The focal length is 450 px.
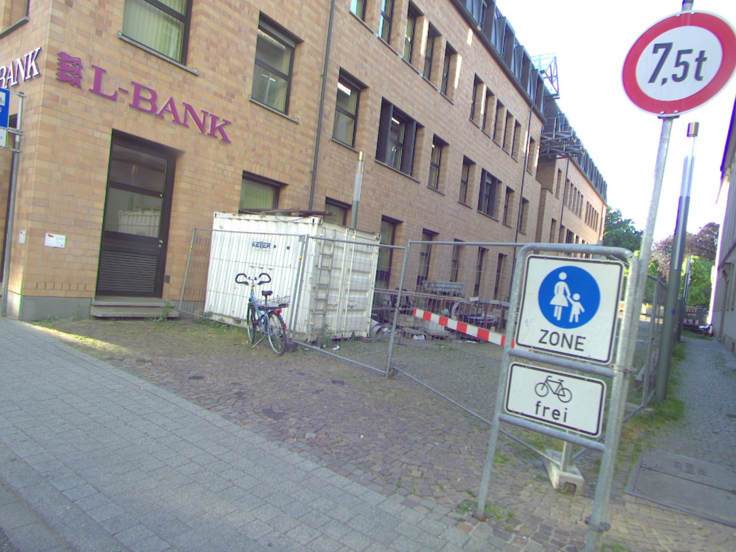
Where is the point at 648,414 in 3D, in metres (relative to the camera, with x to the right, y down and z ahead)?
(4.03, 1.90, 6.27)

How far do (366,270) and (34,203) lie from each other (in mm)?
6155

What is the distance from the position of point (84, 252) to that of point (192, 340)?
2740mm

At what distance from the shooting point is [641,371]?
2.47 meters

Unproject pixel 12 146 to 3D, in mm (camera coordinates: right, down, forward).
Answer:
(-7417, -2605, 9939)

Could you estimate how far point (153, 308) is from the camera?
32.2ft

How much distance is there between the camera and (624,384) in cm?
253

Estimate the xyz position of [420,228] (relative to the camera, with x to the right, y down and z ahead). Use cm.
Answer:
(214, -183, 1837)

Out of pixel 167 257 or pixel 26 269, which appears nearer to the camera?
pixel 26 269

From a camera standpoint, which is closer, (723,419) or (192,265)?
(723,419)

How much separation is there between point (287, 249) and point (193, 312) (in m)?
3.13

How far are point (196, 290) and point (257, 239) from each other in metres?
2.22

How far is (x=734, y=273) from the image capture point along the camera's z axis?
2107 centimetres

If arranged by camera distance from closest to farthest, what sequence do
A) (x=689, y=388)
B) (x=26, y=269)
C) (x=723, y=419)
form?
(x=723, y=419) → (x=26, y=269) → (x=689, y=388)

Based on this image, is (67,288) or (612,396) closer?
(612,396)

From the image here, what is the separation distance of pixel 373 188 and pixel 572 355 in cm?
1342

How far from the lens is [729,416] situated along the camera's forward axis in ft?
23.1

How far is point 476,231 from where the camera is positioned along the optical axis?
75.0 feet

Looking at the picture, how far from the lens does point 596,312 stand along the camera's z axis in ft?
8.56

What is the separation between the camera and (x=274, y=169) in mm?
12072

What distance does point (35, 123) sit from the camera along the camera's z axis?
26.7 feet

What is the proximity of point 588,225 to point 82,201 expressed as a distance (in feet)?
152

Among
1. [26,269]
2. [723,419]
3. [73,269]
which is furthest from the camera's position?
[73,269]
